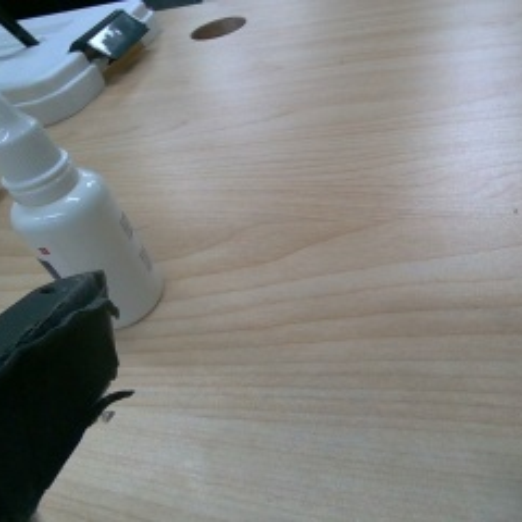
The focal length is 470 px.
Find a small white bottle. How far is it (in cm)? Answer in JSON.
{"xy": [70, 220], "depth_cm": 14.0}
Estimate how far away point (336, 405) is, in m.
0.129
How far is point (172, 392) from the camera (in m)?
0.144
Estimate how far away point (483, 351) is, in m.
0.131
